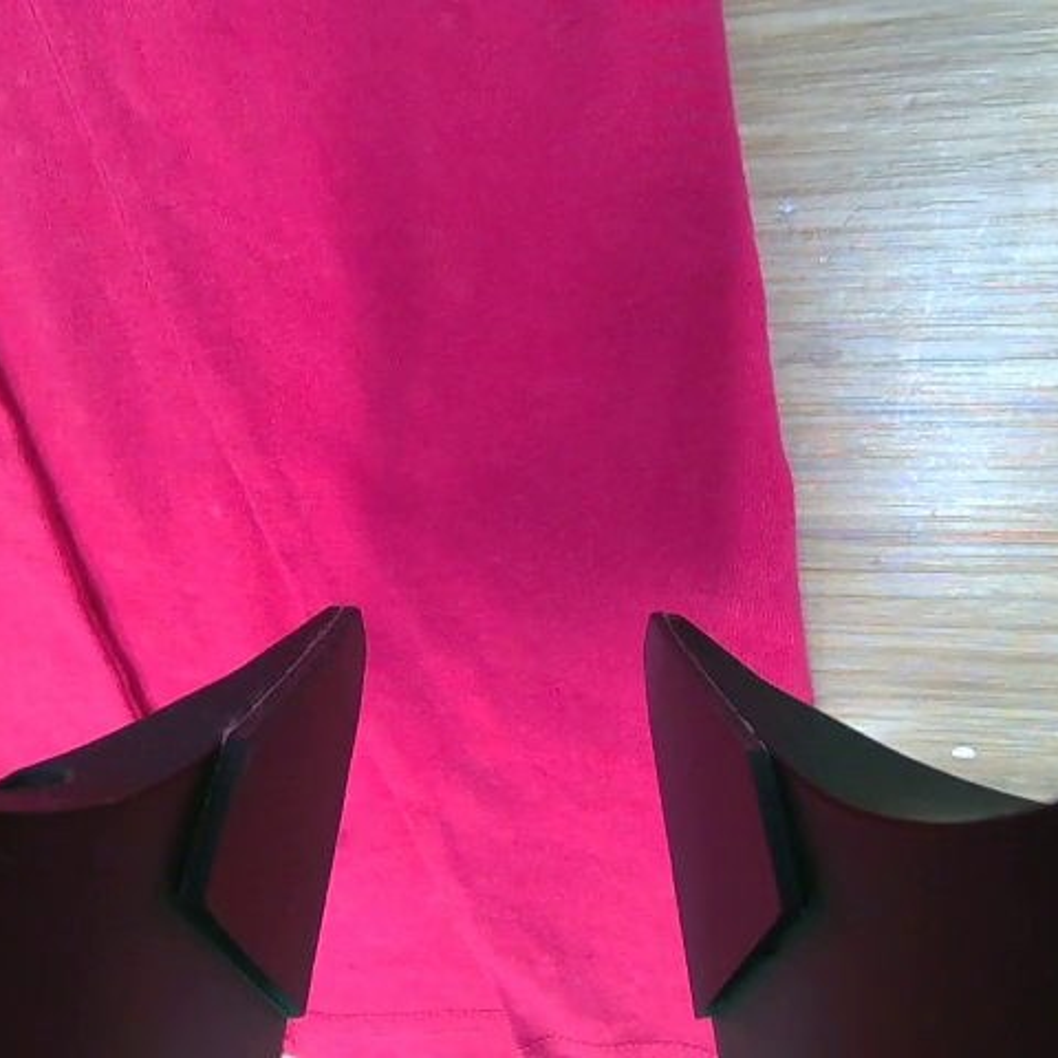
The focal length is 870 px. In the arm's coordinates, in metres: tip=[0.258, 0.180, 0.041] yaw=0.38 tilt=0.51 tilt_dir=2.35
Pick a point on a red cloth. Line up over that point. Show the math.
Red cloth: pixel (230, 318)
Going straight down, the gripper lands at: (527, 568)
Error right in the image ≈ -0.057 m
Error up in the image ≈ 0.048 m
Image right, in the arm's axes = (cos(yaw), sin(yaw)) = (cos(0.38), sin(0.38)) = (0.929, 0.371)
Image up, in the arm's axes = (-sin(yaw), cos(yaw)) = (-0.371, 0.929)
Move = error right × image right + error up × image up = -0.057 × (0.929, 0.371) + 0.048 × (-0.371, 0.929) = (-0.071, 0.023) m
New position = tip + move = (0.258, 0.180) + (-0.071, 0.023) = (0.187, 0.203) m
Distance to move = √((-0.071)² + 0.023²) = 0.075 m
Lined up already (within 0.02 m)? 0.075 ≥ 0.02, so no
